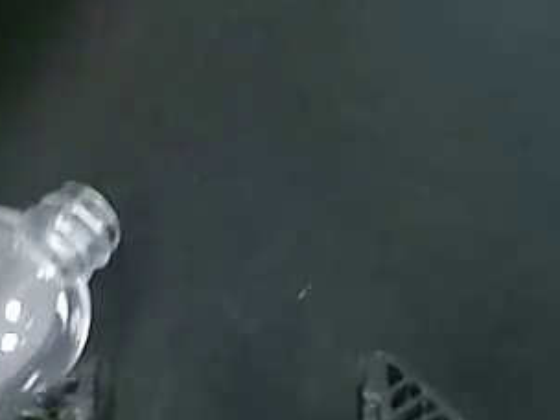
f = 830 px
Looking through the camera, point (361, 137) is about 9 in away.
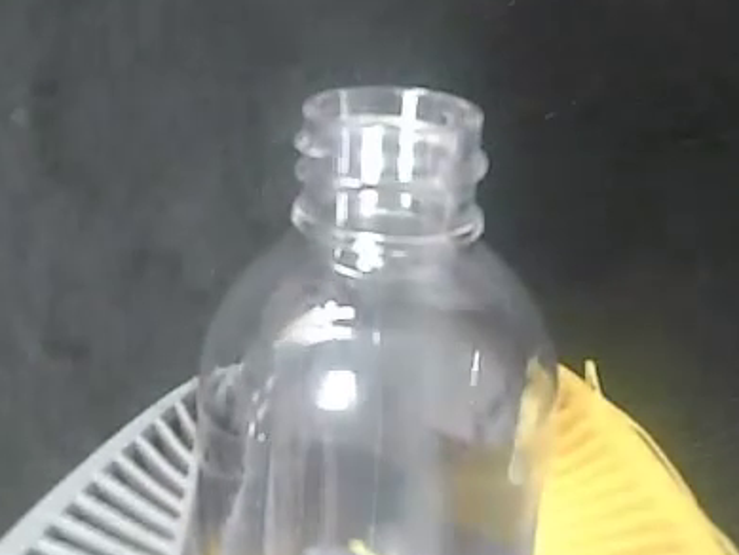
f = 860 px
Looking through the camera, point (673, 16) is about 5 in away.
